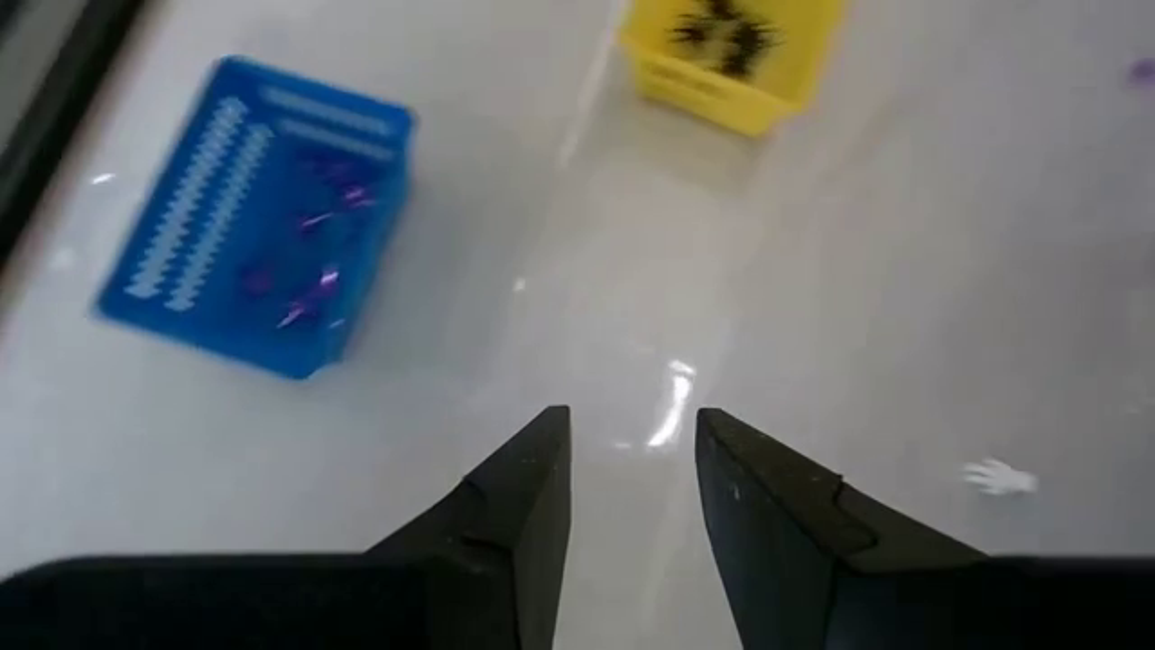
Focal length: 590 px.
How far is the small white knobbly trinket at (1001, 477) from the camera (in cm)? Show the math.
Actual size ≈ 4.0 cm
Edges: (964, 477), (1036, 477)
Size in the image = 1036 − 964 = 72 px
Depth = focal length × actual size ÷ size in the image = 590 × 4.0 ÷ 72 = 32.8 cm
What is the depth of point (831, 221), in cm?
37.0
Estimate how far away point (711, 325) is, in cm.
35.3
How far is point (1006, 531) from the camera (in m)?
0.336
